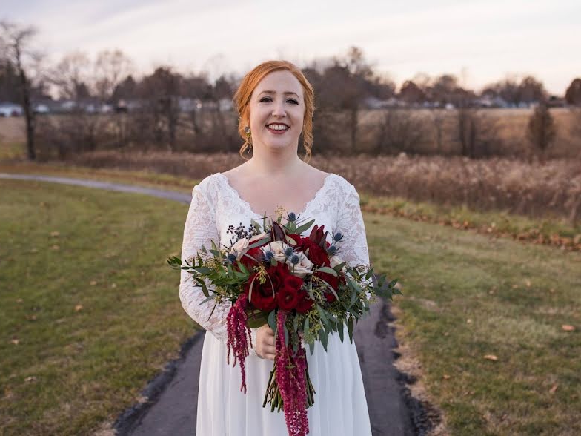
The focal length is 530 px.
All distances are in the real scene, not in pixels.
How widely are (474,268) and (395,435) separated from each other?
5240 millimetres

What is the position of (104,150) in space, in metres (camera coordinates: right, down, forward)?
(-13.84, -5.06, 39.41)

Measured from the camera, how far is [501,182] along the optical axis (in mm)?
13976

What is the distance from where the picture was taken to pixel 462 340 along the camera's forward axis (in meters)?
6.07

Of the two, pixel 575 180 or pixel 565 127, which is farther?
pixel 565 127

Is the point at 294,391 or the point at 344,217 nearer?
the point at 294,391

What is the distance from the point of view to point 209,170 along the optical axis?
22.7 meters

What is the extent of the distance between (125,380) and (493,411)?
3511 millimetres

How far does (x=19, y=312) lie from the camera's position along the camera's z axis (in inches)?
302

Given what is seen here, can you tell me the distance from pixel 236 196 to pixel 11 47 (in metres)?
41.4

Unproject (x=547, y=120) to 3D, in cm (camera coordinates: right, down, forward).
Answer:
(1462, -555, 2968)

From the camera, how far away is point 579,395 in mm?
4780

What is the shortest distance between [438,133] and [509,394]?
33.7m

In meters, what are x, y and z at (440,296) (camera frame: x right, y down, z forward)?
(2.18, 1.15, 7.60)

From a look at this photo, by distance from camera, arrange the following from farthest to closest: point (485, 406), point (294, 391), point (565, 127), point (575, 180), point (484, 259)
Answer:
point (565, 127), point (575, 180), point (484, 259), point (485, 406), point (294, 391)

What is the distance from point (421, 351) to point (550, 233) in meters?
6.61

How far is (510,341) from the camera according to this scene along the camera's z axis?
600 cm

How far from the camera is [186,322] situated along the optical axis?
22.6ft

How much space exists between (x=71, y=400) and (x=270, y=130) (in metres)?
3.65

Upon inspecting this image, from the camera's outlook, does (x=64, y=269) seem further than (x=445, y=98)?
No

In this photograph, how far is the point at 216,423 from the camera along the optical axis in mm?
2794

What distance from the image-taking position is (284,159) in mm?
2872

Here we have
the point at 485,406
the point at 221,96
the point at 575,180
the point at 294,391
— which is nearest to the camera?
the point at 294,391
